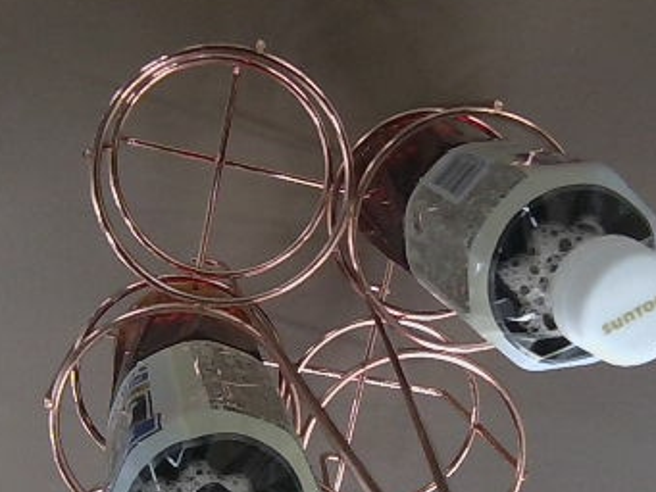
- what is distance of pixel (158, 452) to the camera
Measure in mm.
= 258
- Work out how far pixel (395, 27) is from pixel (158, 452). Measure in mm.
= 244
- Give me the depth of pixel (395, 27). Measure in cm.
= 42.3
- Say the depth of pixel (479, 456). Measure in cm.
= 45.7
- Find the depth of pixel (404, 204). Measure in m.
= 0.366
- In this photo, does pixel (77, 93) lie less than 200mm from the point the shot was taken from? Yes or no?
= No
